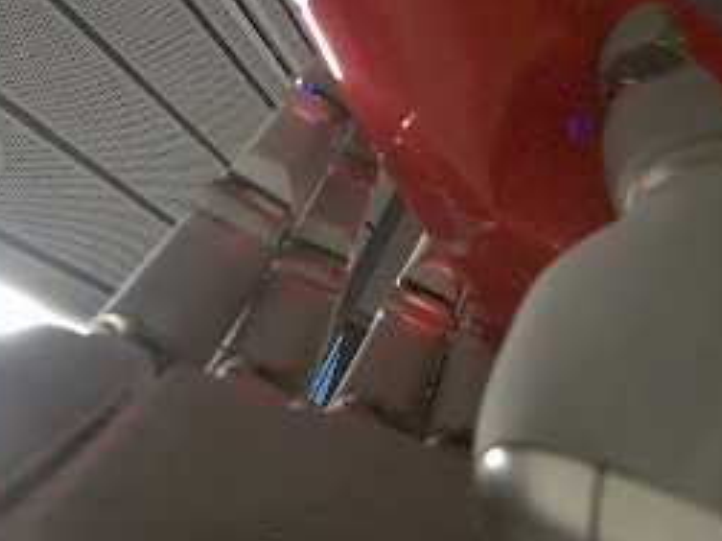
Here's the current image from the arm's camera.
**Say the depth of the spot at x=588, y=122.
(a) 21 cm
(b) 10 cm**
b

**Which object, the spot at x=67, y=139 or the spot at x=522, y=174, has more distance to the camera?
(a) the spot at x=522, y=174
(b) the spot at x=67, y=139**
b

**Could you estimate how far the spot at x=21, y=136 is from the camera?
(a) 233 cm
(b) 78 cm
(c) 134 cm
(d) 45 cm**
b

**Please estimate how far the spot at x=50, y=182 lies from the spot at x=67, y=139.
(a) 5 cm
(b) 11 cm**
a

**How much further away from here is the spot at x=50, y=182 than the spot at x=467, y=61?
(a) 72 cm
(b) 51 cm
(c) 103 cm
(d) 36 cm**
a

